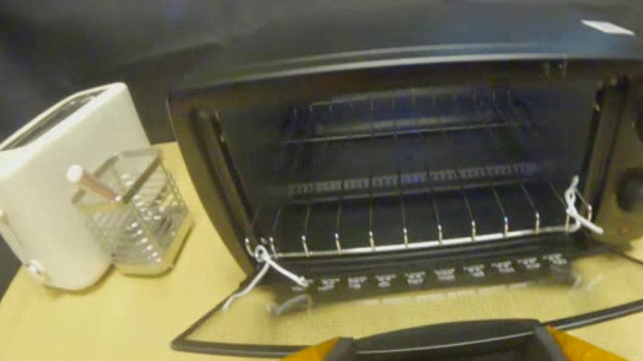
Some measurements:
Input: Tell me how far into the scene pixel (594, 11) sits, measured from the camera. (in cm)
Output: 41.9 cm
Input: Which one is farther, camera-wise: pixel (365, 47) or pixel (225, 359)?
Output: Pixel (225, 359)
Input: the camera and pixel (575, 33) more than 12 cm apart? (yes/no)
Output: Yes
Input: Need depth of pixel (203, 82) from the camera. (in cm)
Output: 21.6 cm
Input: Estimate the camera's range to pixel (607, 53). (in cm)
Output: 16.8 cm
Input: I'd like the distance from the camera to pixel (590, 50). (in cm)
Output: 17.5 cm
